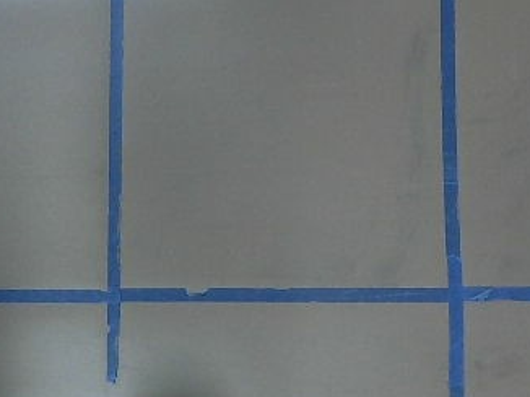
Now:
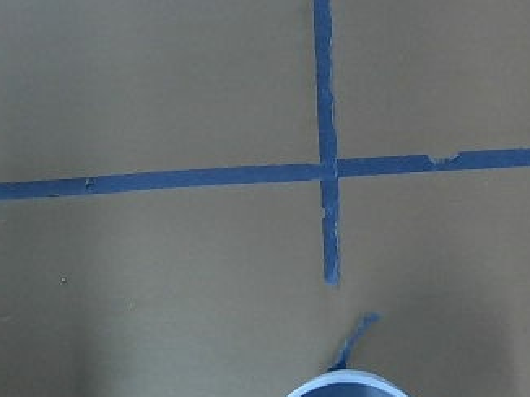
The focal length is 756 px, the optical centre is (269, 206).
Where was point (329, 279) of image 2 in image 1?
[110, 378]
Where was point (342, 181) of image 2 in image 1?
[122, 305]
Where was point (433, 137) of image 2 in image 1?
[190, 275]
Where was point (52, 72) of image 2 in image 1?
out of view
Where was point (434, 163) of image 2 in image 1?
[190, 295]
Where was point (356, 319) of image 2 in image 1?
out of view
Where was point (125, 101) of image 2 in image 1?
out of view
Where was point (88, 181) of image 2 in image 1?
out of view
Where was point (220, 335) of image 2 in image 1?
out of view
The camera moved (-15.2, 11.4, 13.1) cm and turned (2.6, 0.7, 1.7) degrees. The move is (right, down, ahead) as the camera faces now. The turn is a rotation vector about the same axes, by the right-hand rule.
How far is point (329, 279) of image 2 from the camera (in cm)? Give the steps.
Match in image 1: (110, 378)
Lens distortion: small
Without the rotation = (110, 378) rotated by (-2.6, -0.7, -1.7) degrees = (104, 420)
Disparity in x = 104 - 329 = -225 px
Pixels from centre = 104 - 269 = -165 px
Depth = (focal length × move right - pixels from centre × move ahead) / disparity = (756 × (-15.2) - (-165) × 13.1) / (-225) = (-11491.2 - (-2161.5)) / (-225) = -9329.7 / (-225) = 41.5 cm
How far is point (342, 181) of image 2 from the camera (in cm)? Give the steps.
Match in image 1: (122, 305)
Lens distortion: small
Without the rotation = (122, 305) rotated by (-2.6, -0.7, -1.7) degrees = (115, 345)
Disparity in x = 115 - 342 = -227 px
Pixels from centre = 115 - 269 = -154 px
Depth = (focal length × move right - pixels from centre × move ahead) / disparity = (756 × (-15.2) - (-154) × 13.1) / (-227) = (-11491.2 - (-2017.4)) / (-227) = -9473.8 / (-227) = 41.7 cm
